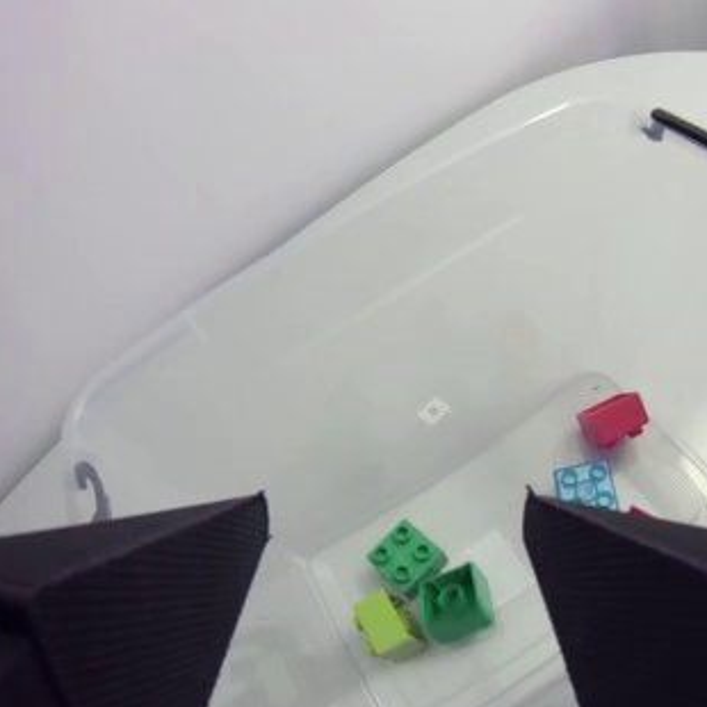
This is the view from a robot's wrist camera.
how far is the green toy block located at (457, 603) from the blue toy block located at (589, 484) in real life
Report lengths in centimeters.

Somewhere around 9.4 centimeters.

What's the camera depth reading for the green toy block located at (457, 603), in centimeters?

Estimated at 23.6 centimeters.

